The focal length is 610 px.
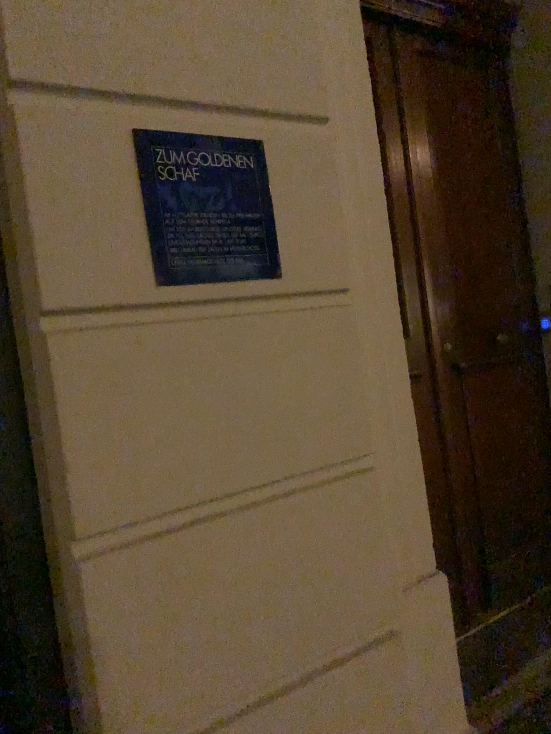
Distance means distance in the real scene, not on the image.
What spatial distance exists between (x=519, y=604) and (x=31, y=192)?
2.34 meters

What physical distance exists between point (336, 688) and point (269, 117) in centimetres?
119

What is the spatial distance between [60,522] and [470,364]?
75.7 inches

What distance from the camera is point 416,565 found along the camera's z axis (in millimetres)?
1518

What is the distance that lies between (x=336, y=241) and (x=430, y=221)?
122cm

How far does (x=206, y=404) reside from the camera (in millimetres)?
1141

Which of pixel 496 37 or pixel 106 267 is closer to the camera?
pixel 106 267

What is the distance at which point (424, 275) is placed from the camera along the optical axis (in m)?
2.40

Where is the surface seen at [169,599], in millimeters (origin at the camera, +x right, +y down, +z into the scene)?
(-184, 423, 1070)

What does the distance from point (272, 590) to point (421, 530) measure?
55 cm

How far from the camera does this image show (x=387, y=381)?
1.48m

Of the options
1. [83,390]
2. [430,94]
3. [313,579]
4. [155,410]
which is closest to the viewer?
[83,390]

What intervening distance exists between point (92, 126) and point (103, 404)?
478 mm

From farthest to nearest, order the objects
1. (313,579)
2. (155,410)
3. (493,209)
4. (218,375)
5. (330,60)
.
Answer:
1. (493,209)
2. (330,60)
3. (313,579)
4. (218,375)
5. (155,410)

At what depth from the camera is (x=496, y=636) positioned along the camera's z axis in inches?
89.2

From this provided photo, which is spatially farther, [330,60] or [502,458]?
[502,458]

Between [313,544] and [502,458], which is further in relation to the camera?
[502,458]

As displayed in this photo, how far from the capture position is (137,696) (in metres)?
1.03

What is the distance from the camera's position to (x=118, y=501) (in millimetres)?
1033

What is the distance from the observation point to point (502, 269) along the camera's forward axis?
2734mm

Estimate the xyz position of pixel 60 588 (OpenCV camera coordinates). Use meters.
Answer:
(-0.38, 0.41, 1.09)

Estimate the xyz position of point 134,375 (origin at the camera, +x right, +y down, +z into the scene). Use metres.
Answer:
(-0.24, 0.03, 1.06)

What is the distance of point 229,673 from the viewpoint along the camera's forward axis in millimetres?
1129
